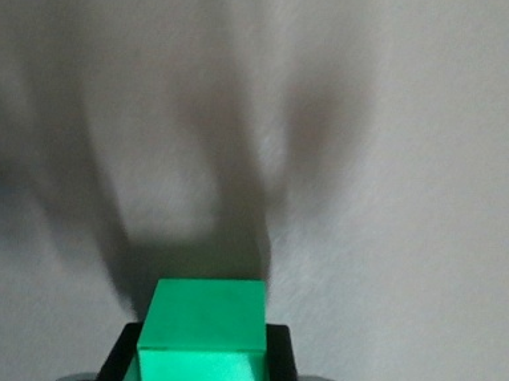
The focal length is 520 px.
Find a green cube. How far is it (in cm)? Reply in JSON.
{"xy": [201, 343], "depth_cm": 13.2}
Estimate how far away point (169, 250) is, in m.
0.16
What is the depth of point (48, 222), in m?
0.16
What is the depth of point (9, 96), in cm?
13.9
